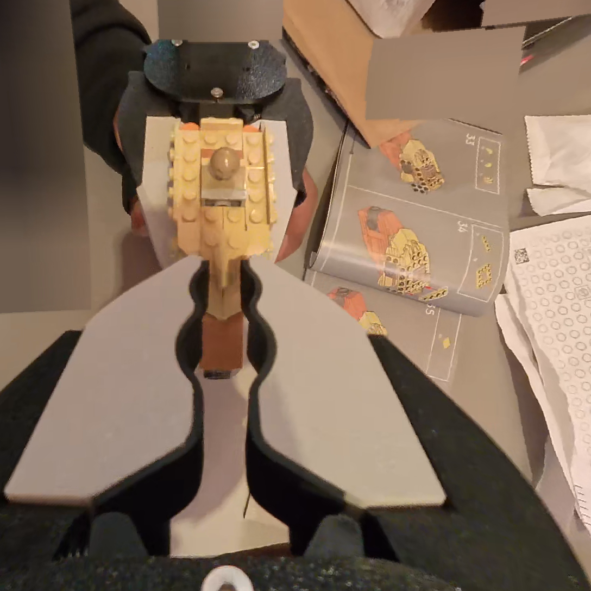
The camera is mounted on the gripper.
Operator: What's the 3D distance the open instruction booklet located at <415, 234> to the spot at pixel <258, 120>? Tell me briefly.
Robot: Approximately 155 mm.
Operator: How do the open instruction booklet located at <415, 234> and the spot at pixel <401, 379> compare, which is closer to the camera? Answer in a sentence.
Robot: Pretty sure it's the spot at pixel <401, 379>.
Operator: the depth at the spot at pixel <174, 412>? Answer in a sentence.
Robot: I'd estimate 74 mm.
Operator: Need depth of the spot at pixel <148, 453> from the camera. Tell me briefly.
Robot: Looks like 66 mm.
